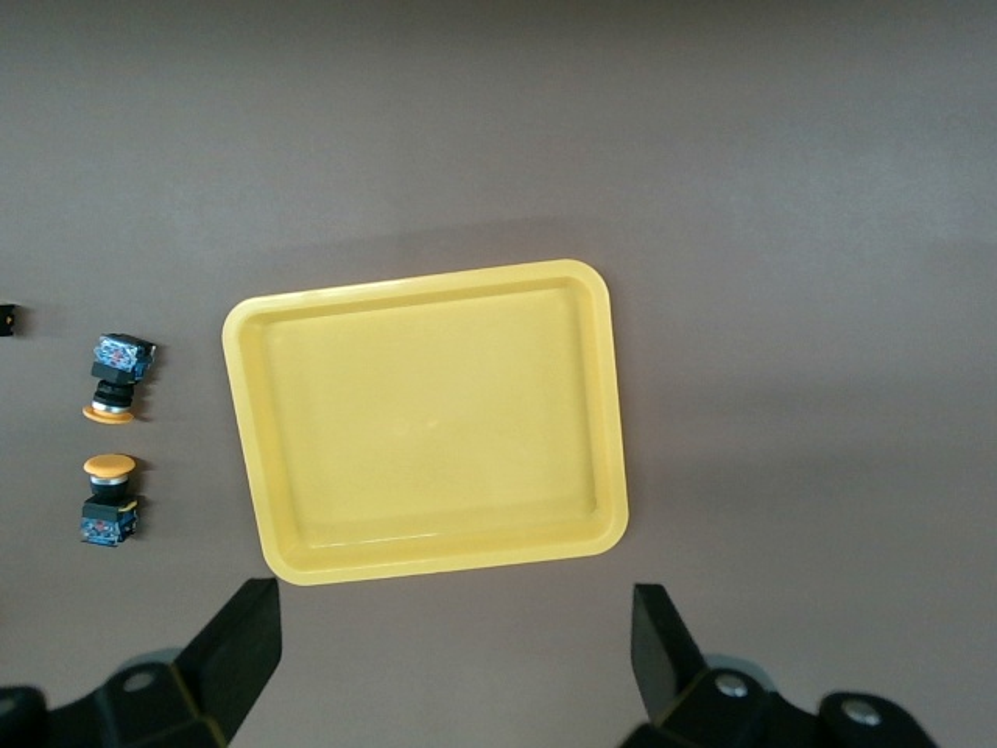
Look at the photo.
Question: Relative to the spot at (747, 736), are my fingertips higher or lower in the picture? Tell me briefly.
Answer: The fingertips are higher in the picture.

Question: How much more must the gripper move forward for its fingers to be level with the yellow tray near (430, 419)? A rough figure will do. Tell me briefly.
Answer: Close to 39 centimeters.

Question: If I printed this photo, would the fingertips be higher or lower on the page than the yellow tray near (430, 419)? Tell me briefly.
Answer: The fingertips are lower in the photo.

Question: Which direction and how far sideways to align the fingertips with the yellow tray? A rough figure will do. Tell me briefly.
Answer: Approximately 5 centimeters to the left.

